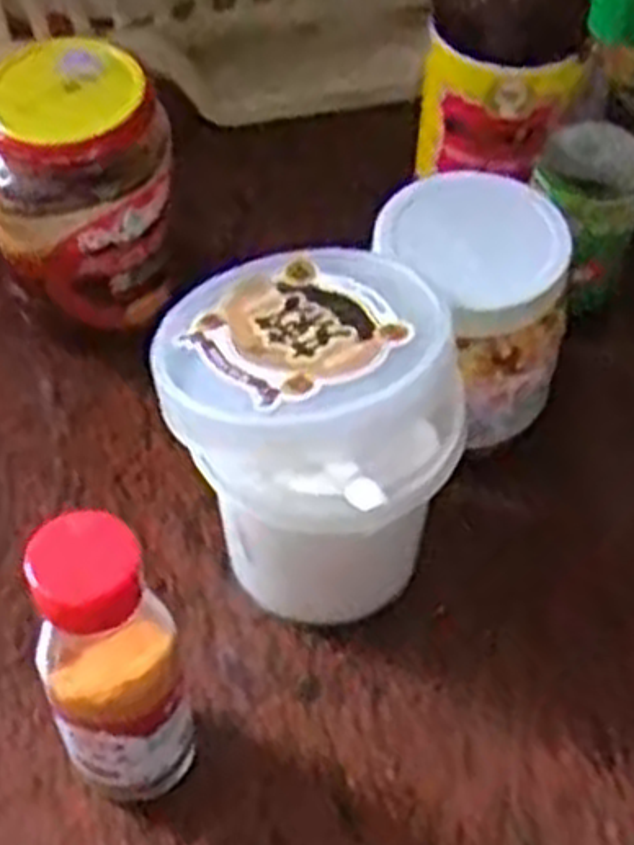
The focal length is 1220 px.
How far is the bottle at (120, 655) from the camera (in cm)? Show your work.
Edge pixels: (82, 509), (134, 802)
Physical size: about 9.6 cm
Size in the image = sqrt((134 - 82)^2 + (802 - 509)^2) = 298 px
Depth = focal length * physical size / size in the image = 1220 * 9.6 / 298 = 39.3 cm
